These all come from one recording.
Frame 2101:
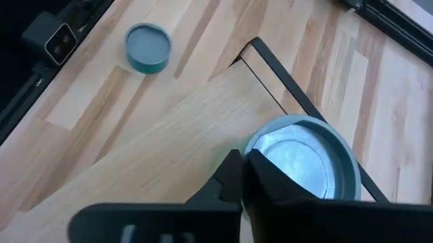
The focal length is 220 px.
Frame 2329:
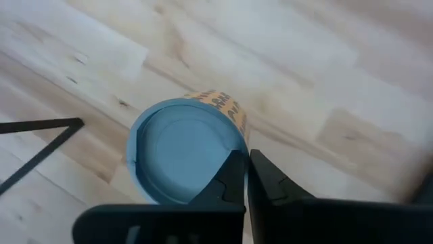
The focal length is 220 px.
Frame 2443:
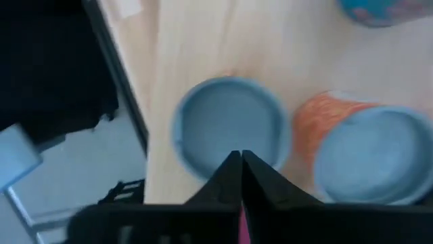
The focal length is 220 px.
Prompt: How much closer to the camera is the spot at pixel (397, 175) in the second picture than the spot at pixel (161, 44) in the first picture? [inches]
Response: 4.2

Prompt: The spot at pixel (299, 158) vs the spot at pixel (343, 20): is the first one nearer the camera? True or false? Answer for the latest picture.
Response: False.

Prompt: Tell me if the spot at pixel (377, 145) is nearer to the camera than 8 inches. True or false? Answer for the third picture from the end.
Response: False.

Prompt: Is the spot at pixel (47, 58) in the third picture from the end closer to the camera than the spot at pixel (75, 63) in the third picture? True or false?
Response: True.

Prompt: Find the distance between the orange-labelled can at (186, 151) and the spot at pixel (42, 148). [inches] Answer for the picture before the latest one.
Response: 11.6

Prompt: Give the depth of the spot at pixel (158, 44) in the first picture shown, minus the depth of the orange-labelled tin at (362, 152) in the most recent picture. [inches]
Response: 7.7

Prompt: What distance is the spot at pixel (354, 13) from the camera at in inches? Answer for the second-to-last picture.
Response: 8.5

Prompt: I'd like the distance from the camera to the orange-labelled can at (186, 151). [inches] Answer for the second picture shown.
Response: 4.7

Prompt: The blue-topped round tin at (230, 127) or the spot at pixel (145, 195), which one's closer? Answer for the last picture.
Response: blue-topped round tin at (230, 127)

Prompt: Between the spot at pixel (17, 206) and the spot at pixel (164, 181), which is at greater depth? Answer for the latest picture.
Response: spot at pixel (17, 206)

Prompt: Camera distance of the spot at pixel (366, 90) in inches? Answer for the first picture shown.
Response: 19.1

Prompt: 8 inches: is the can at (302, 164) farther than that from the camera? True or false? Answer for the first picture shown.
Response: False.

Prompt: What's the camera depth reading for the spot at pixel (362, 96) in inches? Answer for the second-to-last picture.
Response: 8.5

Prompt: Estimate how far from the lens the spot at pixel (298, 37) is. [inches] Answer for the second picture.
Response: 8.9

